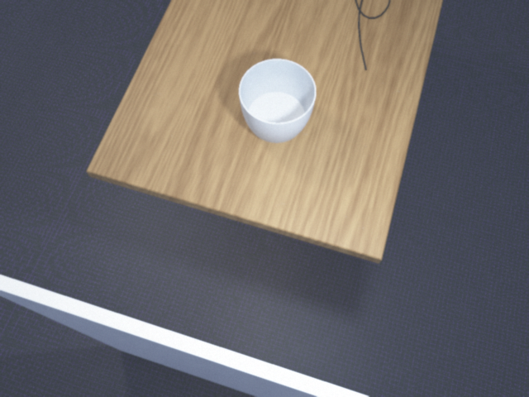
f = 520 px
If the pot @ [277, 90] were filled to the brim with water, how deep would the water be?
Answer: 9.6 centimeters
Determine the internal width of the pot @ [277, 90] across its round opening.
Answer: 14.9 centimeters
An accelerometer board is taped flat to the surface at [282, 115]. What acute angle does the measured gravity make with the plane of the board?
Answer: 90°
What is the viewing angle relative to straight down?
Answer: 23°
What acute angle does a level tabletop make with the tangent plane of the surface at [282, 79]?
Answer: 81°
